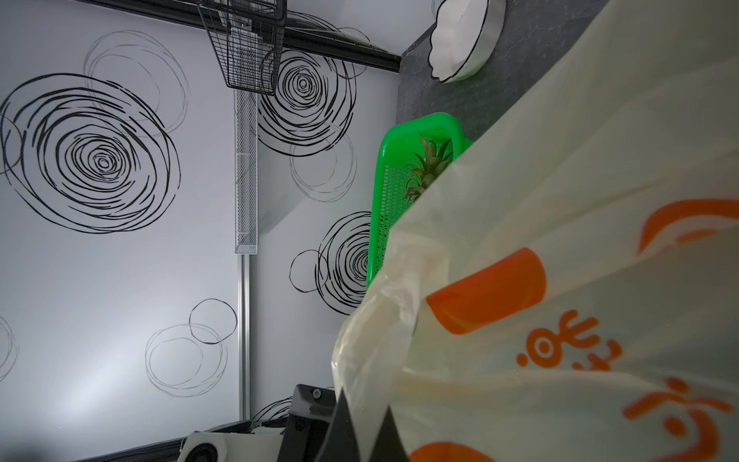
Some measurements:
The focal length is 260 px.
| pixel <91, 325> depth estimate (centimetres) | 61.7 |
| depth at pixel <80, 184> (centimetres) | 56.9 |
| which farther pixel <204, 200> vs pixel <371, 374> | pixel <204, 200> |
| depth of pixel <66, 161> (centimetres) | 55.6 |
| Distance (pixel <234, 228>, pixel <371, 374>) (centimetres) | 68.2 |
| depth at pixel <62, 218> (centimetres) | 56.9 |
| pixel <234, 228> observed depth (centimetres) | 67.5 |
